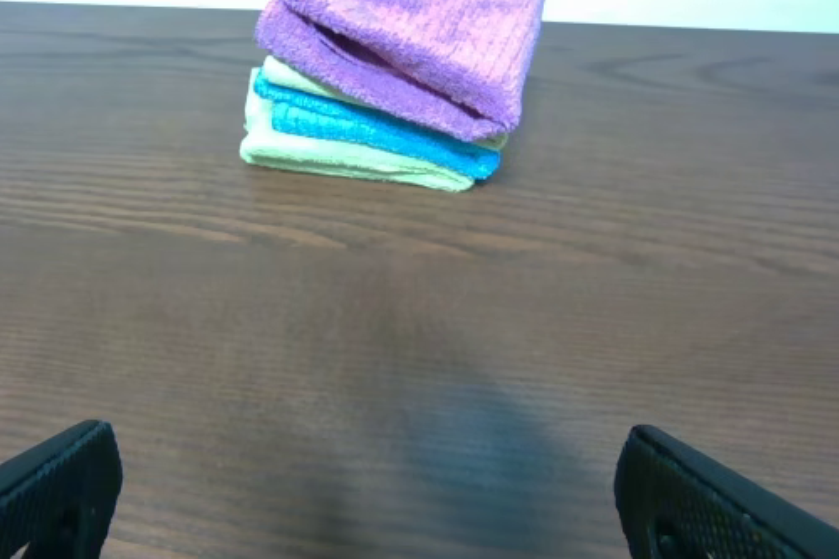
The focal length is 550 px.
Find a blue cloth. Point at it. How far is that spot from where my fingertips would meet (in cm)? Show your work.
Where the fingertips would meet: at (357, 451), depth ≈ 9.5 cm
Blue cloth: at (316, 116), depth ≈ 33.6 cm
Forward = object depth − fingertip depth = 33.6 − 9.5 = 24.1 cm
Right of the fingertips ≈ -2.8 cm
Down from the fingertips ≈ -12.1 cm
Straight-line distance = √(forward² + right² + down²) = √(24.1² + (-2.8)² + (-12.1)²) = 27.1 cm
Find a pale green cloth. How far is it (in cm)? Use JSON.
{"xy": [270, 148], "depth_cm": 34.8}
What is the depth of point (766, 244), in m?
0.326
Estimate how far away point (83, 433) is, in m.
0.086
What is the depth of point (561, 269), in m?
0.311
